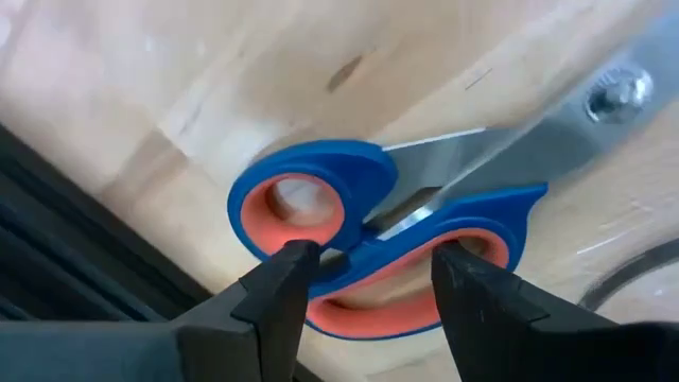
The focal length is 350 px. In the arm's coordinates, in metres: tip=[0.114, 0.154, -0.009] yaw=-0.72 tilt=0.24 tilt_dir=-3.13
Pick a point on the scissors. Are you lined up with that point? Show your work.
Scissors: pixel (383, 229)
Spot straight below the gripper: (373, 254)
Offset right in the picture ≈ 0.003 m
Offset up in the picture ≈ 0.012 m
Picture right, in the arm's axes = (cos(yaw), sin(yaw)) = (cos(-0.72), sin(-0.72)) = (0.752, -0.659)
Picture up, in the arm's axes = (-sin(yaw), cos(yaw)) = (0.659, 0.752)
Move = offset right * picture right + offset up * picture up = 0.003 * (0.752, -0.659) + 0.012 * (0.659, 0.752) = (0.010, 0.007) m
Target = tip + move = (0.114, 0.154) + (0.010, 0.007) = (0.124, 0.161) m
Length of the move = sqrt(0.010^2 + 0.007^2) = 0.012 m
Lined up (within 0.02 m)? 0.012 < 0.02, so yes
